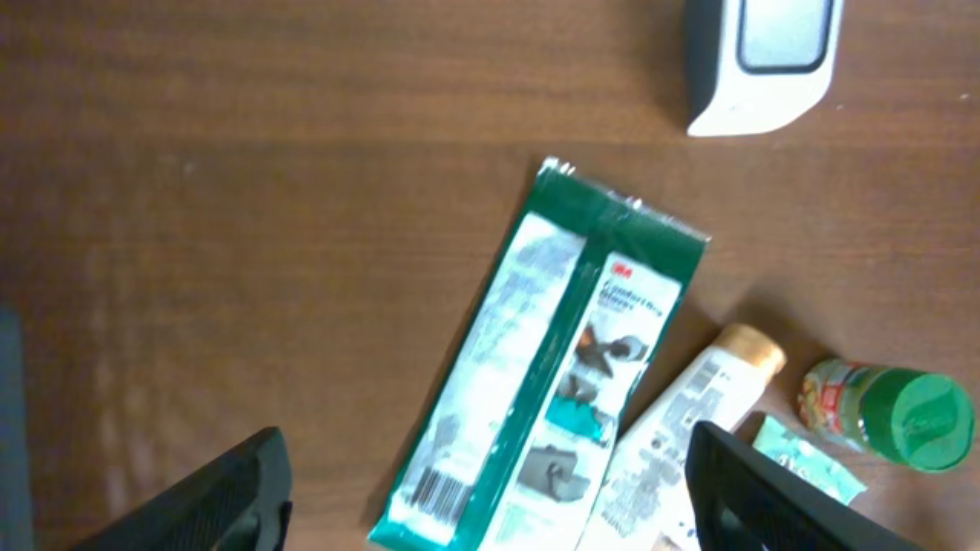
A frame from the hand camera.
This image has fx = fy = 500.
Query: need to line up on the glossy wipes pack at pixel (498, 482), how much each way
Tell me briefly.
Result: About 5 mm to the right and 213 mm down.
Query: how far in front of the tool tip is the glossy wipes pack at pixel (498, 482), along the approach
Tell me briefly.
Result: Approximately 179 mm.
